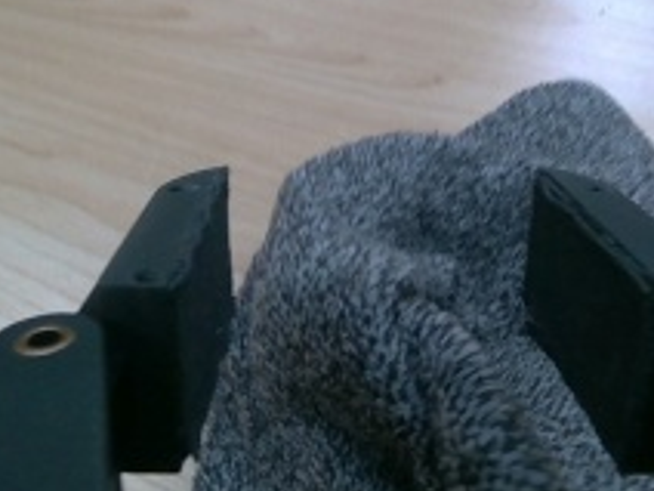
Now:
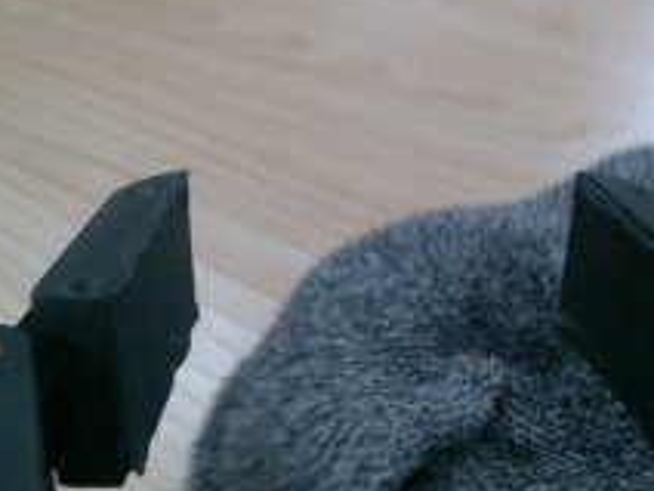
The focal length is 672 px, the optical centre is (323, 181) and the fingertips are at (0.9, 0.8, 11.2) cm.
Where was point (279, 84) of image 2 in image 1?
[159, 53]
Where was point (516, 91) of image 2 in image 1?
[378, 47]
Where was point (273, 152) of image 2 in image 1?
[157, 116]
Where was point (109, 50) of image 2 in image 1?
out of view
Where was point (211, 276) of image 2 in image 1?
[107, 233]
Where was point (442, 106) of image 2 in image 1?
[312, 64]
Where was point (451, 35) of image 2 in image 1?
[319, 0]
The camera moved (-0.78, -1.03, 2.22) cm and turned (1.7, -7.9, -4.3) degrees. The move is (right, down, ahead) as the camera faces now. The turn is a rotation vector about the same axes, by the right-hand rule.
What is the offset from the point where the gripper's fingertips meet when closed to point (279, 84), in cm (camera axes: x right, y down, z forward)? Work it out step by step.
In image 1: (159, 53)
Lens distortion: small
With the camera's turn undone = (159, 53) rotated by (-1.7, 7.9, 4.3) degrees = (264, 68)
Disparity in y = 68 - 84 = -16 px
Pixels from centre = 68 - 181 = -113 px
Depth = (focal length · move down - pixels from centre · move ahead) / disparity = (672 · (-1.03) - (-113) · 2.22) / (-16) = (-692.16 - (-250.86)) / (-16) = -441.3 / (-16) = 27.6 cm
Right of the camera = (x - centre x) · depth / focal length = (279 - 323) · 27.6 / 672 = -1.8 cm
Down from the camera = (y - centre y) · depth / focal length = (84 - 181) · 27.6 / 672 = -4.0 cm
From the fingertips = (right, down, depth) - fingertips = (-1.8, -4.0, 27.6) - (0.9, 0.8, 11.2) = (-2.7, -4.8, 16.4) cm
Between the fingers? no
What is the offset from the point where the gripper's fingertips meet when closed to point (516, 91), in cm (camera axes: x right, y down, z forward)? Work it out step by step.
In image 1: (378, 47)
Lens distortion: small
With the camera's turn undone = (378, 47) rotated by (-1.7, 7.9, 4.3) degrees = (482, 73)
Disparity in x = 482 - 516 = -34 px
Pixels from centre = 482 - 323 = 159 px
Depth = (focal length · move right - pixels from centre · move ahead) / disparity = (672 · (-0.78) - 159 · 2.22) / (-34) = (-524.16 - 352.98) / (-34) = -877.14 / (-34) = 25.8 cm
Right of the camera = (x - centre x) · depth / focal length = (516 - 323) · 25.8 / 672 = 7.4 cm
Down from the camera = (y - centre y) · depth / focal length = (91 - 181) · 25.8 / 672 = -3.5 cm
From the fingertips = (right, down, depth) - fingertips = (7.4, -3.5, 25.8) - (0.9, 0.8, 11.2) = (6.5, -4.3, 14.6) cm
Between the fingers? no
